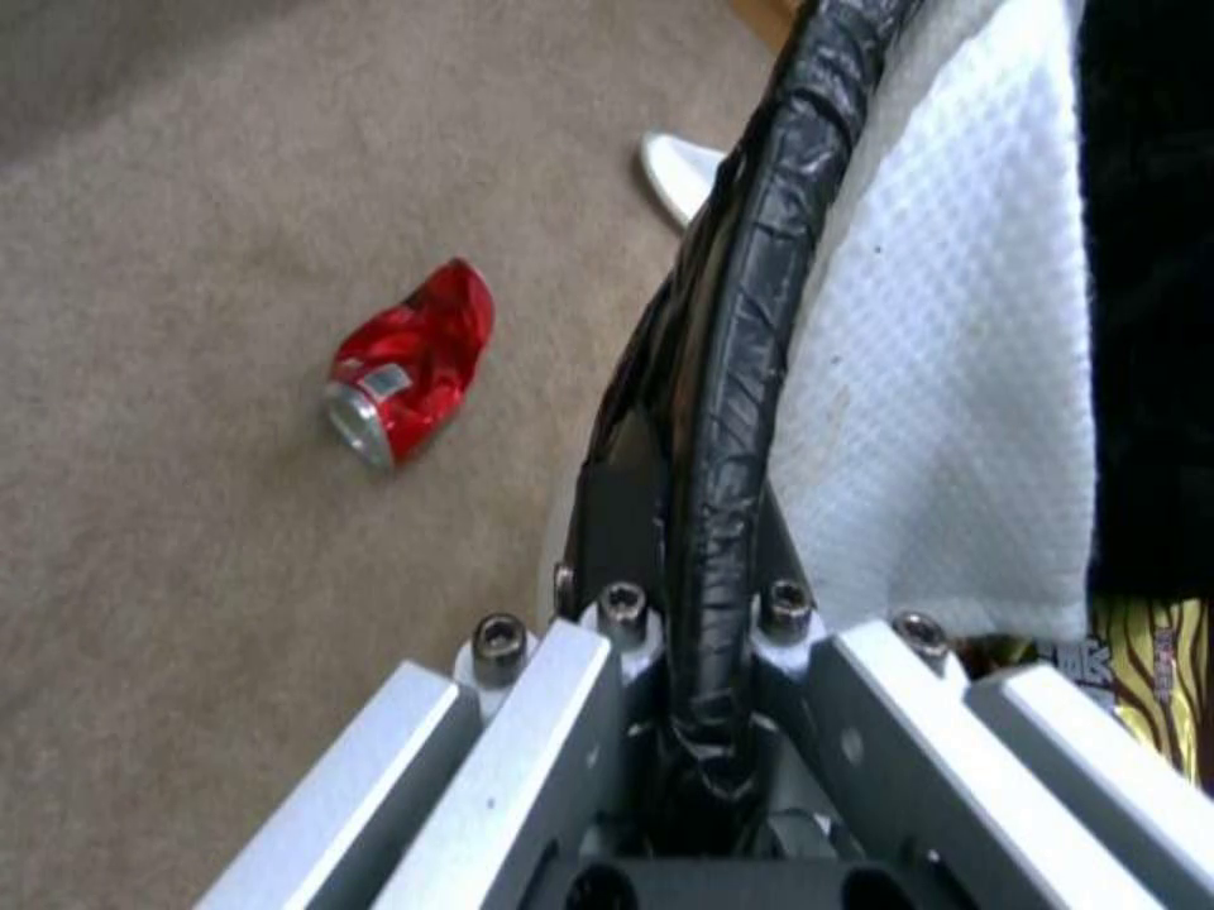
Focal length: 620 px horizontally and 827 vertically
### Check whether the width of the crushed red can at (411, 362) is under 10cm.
yes

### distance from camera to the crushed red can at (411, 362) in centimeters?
40.4

